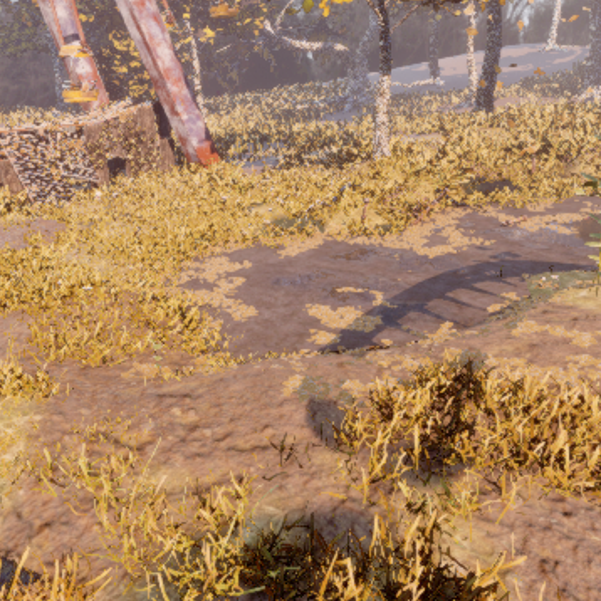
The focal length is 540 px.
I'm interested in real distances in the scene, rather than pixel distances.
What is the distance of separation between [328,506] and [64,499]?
2863mm

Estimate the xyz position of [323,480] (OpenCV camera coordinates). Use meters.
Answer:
(0.21, 1.92, 6.32)

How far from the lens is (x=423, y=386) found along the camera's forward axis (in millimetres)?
7594

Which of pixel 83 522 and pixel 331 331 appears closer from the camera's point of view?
pixel 83 522

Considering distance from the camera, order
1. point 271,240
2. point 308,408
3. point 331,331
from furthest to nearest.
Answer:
point 271,240
point 331,331
point 308,408

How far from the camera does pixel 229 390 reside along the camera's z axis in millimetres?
8036

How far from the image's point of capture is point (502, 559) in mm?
5100

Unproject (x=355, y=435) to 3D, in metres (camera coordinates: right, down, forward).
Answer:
(0.63, 1.60, 7.04)

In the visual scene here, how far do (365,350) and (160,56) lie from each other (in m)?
19.2

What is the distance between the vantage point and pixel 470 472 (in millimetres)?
6206

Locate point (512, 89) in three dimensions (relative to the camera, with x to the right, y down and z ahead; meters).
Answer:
(23.81, -24.16, 60.42)

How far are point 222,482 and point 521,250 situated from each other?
11.8 metres

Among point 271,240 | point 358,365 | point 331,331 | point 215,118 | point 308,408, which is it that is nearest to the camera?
point 308,408

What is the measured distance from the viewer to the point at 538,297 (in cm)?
1168

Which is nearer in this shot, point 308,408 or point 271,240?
point 308,408

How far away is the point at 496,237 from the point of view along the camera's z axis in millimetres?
16534

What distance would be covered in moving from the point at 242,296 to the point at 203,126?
1541cm

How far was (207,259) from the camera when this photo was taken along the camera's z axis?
50.6ft

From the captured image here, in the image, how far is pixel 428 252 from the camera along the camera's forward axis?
1529 centimetres

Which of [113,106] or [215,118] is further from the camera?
[215,118]

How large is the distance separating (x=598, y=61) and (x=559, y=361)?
2214 inches

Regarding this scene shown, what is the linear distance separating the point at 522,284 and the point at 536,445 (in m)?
6.86

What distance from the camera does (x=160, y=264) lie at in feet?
48.5
